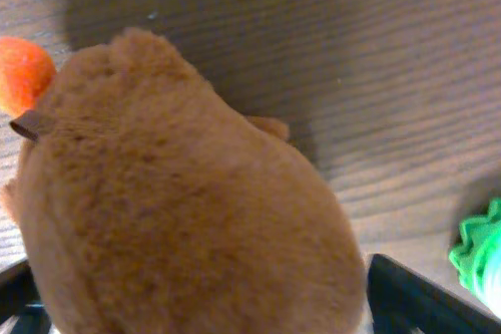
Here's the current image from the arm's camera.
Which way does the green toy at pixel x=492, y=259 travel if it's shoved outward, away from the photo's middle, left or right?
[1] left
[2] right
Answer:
2
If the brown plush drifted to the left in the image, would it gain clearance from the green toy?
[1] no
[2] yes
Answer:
2
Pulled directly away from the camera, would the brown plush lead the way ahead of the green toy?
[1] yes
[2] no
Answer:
2
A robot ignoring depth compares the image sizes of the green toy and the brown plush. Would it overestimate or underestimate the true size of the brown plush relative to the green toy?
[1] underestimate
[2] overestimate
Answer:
2
